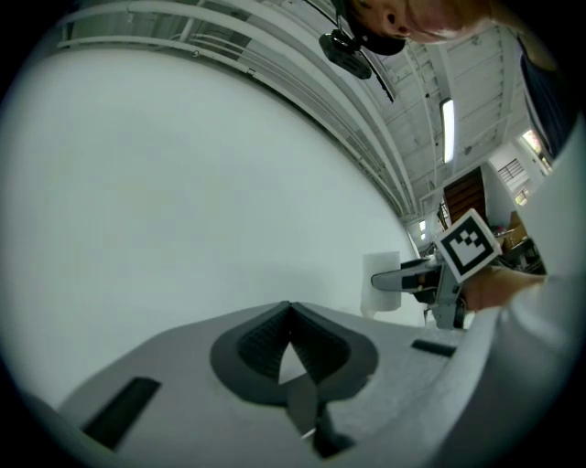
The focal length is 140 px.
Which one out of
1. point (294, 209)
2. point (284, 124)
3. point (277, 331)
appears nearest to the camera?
point (277, 331)

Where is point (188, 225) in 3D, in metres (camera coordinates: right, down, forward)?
(-0.148, -0.011, 0.169)

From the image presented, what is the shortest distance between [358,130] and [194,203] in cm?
159.5

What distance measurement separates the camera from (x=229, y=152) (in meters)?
0.28

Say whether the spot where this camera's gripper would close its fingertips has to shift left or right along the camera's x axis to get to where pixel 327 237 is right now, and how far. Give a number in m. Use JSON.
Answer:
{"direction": "right", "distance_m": 0.090}

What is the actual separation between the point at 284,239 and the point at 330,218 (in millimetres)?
227

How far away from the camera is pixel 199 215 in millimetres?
185

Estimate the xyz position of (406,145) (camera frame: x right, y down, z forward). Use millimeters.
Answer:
(1676, -1286, 1482)

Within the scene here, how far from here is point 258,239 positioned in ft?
0.78

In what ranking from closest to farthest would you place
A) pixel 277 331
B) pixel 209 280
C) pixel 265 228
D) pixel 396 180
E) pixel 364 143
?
pixel 277 331
pixel 209 280
pixel 265 228
pixel 364 143
pixel 396 180

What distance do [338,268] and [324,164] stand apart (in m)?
0.55

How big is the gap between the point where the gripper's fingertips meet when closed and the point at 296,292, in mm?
142

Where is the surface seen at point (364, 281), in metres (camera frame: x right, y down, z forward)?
(0.130, 0.089, 0.225)

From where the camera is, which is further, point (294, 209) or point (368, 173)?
point (368, 173)

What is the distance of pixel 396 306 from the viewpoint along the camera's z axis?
194 mm

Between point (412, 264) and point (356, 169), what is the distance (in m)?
1.38

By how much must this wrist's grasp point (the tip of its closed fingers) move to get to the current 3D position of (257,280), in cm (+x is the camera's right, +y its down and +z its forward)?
(-6.3, 2.0, 9.5)

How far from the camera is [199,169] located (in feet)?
0.69

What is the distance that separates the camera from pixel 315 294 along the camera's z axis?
26.8cm

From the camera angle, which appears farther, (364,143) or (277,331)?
(364,143)

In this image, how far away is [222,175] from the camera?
0.791 ft

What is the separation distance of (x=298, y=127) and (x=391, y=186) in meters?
1.98

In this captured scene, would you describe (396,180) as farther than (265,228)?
Yes

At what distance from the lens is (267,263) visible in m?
0.23

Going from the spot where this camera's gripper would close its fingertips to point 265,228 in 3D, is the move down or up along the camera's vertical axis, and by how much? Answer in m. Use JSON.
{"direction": "up", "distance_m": 0.063}

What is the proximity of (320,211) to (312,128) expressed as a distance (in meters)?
0.92

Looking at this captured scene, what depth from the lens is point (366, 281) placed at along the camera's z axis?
22.3 centimetres
